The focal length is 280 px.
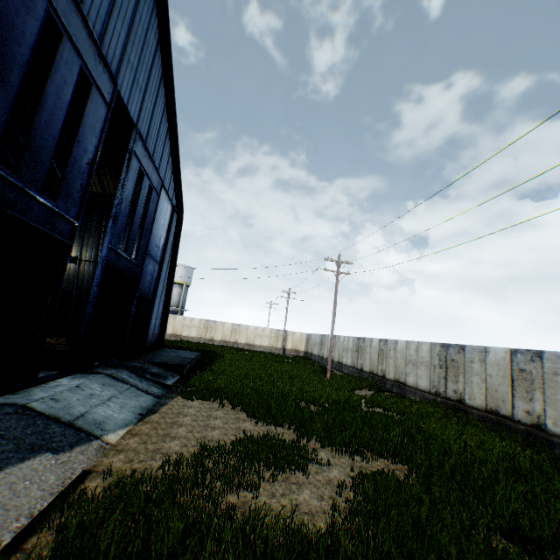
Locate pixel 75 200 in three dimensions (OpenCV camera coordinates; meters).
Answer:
(-6.55, -2.54, 8.98)

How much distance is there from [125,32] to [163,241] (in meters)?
11.4

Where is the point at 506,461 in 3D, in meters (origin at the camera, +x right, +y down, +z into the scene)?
(6.37, 5.12, 7.89)

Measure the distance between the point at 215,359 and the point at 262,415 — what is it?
43.8 ft

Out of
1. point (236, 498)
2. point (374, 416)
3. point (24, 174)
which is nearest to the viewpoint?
point (236, 498)

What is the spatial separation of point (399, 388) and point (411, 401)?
404 cm

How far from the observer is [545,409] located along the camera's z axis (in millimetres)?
10328

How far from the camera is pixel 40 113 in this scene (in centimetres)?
703

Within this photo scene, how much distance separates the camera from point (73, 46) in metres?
7.81

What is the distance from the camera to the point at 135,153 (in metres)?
12.6

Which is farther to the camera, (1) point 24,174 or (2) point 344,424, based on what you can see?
(2) point 344,424

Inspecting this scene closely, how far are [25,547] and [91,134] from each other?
10419mm

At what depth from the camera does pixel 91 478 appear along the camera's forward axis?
17.3 ft

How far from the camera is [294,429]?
9219mm

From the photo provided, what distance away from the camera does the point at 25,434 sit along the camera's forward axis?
18.6 feet

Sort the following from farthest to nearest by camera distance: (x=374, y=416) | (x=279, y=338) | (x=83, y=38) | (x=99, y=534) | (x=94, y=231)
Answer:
(x=279, y=338) → (x=94, y=231) → (x=374, y=416) → (x=83, y=38) → (x=99, y=534)

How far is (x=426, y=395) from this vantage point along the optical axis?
16391 millimetres

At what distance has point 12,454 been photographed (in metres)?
4.91

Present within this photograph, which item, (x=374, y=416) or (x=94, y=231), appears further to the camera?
(x=94, y=231)

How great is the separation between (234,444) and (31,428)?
4.33 meters

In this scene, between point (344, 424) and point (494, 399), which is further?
point (494, 399)

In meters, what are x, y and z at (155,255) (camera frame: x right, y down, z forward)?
(-8.19, -1.58, 18.39)

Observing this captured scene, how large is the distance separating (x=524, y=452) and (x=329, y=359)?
40.8 ft
